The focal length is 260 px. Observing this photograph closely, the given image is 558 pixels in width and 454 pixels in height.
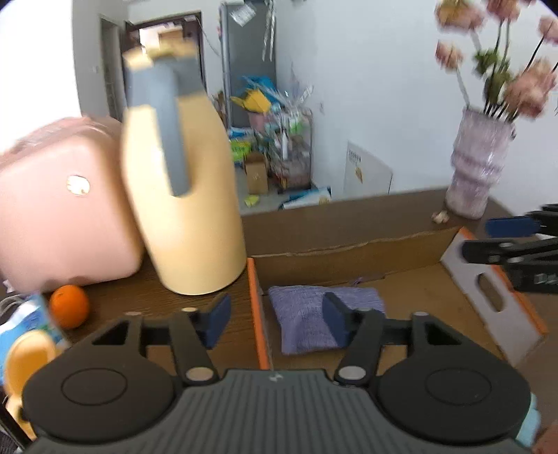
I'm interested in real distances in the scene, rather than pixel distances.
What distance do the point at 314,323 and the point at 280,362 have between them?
0.06 metres

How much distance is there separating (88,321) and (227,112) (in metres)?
2.85

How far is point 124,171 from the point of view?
0.26 m

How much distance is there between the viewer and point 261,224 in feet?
1.57

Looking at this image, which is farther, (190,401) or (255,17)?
(255,17)

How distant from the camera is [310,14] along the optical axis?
4.536 feet

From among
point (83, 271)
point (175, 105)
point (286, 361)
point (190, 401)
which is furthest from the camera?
point (83, 271)

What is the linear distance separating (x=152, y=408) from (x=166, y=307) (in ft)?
1.05

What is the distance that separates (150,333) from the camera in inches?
3.28

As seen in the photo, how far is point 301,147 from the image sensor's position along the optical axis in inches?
77.86

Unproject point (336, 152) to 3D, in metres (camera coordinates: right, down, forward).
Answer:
(0.385, -0.523, 1.617)

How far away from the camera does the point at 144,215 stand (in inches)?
10.93

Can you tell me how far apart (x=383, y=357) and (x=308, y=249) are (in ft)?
0.70

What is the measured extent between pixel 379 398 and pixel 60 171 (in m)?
0.36

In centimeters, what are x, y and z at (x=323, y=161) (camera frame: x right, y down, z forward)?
(33.4, -52.4, 183.7)

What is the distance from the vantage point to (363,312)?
97mm

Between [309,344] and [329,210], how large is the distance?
319 mm

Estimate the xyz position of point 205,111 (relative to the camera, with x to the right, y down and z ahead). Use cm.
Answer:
(-7.6, -12.8, 24.7)

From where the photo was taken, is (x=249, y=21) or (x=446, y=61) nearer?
(x=446, y=61)

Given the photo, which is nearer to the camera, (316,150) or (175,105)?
(175,105)

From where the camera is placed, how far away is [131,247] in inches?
13.00

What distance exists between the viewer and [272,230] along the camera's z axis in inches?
18.27

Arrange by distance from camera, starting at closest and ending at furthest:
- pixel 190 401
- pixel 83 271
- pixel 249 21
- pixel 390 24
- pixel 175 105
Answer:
pixel 190 401, pixel 175 105, pixel 83 271, pixel 390 24, pixel 249 21
